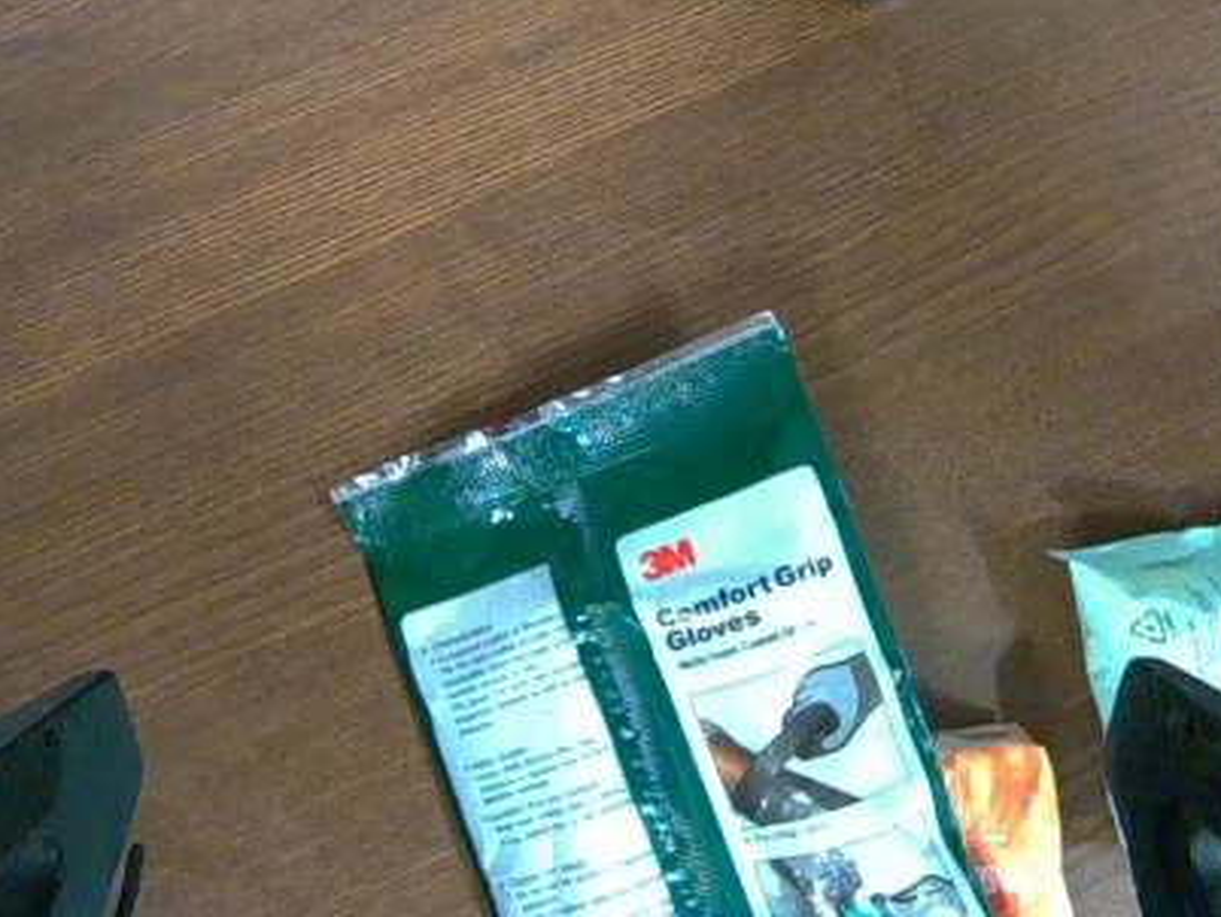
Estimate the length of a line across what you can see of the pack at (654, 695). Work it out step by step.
Actual size: about 13.3 cm
Opposite edges: (445, 774), (883, 609)
Apparent size = sqrt((883 - 445)^2 + (774 - 609)^2) = 468 px
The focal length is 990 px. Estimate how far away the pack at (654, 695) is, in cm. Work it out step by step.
Distance = focal length * actual size / apparent size = 990 * 13.3 / 468 = 28.1 cm
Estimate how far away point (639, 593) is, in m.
0.275
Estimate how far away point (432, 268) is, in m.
0.315
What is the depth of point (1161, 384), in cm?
31.0
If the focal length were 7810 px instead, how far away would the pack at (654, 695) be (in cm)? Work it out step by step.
Distance = focal length * actual size / apparent size = 7810 * 13.3 / 468 = 222.0 cm
